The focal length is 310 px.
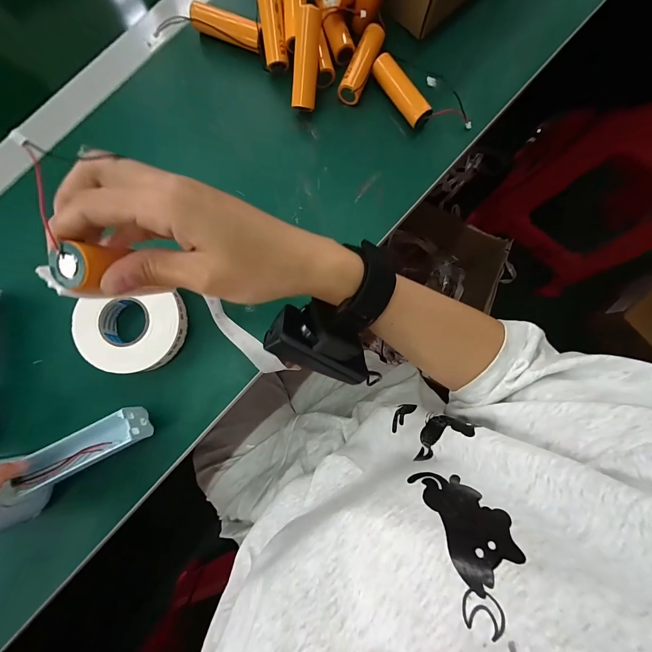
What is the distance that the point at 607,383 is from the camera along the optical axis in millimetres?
198

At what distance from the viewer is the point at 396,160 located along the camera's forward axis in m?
0.304

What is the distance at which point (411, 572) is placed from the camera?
0.160m

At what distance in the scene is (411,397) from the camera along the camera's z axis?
408 mm

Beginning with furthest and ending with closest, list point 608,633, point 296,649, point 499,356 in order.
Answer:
point 499,356
point 296,649
point 608,633

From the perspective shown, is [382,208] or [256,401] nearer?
[382,208]

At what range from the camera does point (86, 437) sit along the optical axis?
259mm

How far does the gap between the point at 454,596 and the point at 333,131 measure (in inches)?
14.27

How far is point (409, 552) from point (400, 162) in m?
0.316

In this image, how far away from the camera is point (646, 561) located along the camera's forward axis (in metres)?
0.119

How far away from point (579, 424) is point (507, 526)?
0.227ft

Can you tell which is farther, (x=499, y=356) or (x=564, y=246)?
(x=564, y=246)

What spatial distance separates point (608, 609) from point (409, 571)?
0.268 feet

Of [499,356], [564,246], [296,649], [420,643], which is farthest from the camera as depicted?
[564,246]

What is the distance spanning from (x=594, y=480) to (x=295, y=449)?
0.311 metres

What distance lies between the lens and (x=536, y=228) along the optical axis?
86.0 centimetres

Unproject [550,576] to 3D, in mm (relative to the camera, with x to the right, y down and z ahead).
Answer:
(89, 100, 122)

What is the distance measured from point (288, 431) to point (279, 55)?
41.2 cm

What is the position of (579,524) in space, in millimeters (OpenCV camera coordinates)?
(116, 92, 142)

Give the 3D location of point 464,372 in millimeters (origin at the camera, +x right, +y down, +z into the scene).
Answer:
(107, 36, 236)

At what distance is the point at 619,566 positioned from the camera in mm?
122

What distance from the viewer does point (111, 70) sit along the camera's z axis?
0.320 meters
